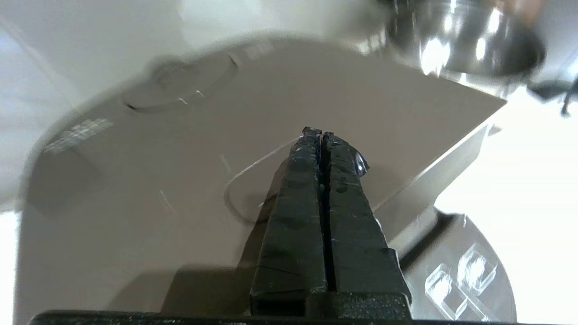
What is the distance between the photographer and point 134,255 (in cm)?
12.8

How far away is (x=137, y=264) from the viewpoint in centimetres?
12.5

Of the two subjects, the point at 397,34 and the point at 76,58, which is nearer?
the point at 76,58

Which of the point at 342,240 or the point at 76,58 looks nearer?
the point at 342,240

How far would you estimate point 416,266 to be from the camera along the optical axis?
186 mm

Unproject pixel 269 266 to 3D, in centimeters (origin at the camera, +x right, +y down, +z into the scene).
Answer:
(-0.5, 2.4, 7.3)

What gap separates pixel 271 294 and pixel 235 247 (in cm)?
6.0

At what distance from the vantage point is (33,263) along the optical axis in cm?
13.3

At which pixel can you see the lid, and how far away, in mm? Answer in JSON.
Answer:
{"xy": [158, 149], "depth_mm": 170}

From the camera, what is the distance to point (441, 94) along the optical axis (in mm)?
164

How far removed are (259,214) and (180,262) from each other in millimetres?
38

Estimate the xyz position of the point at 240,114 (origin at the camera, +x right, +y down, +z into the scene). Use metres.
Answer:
(-0.029, -0.032, 0.180)

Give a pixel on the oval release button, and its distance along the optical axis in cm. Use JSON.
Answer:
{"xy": [239, 194], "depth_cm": 13.9}

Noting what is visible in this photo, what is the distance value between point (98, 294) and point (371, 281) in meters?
0.113

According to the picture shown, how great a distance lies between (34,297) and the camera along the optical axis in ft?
0.402

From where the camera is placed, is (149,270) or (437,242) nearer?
(149,270)

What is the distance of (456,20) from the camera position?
1.792 feet

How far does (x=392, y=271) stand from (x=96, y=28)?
0.429m

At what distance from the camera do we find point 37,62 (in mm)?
343
